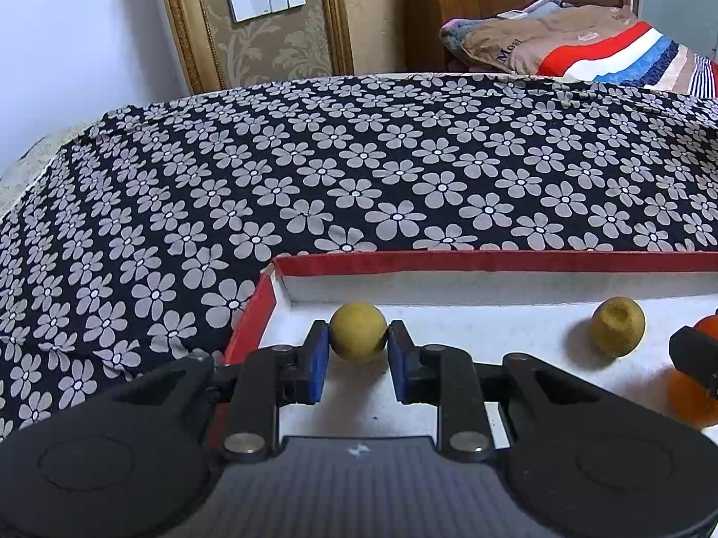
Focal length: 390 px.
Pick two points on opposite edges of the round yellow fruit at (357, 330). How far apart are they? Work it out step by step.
True size ≈ 2.5 cm
Endpoints: (357, 302), (357, 363)
Apparent size = 363 - 302 = 61 px
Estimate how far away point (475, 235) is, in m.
0.23
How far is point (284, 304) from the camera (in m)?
0.19
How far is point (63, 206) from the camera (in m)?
0.33
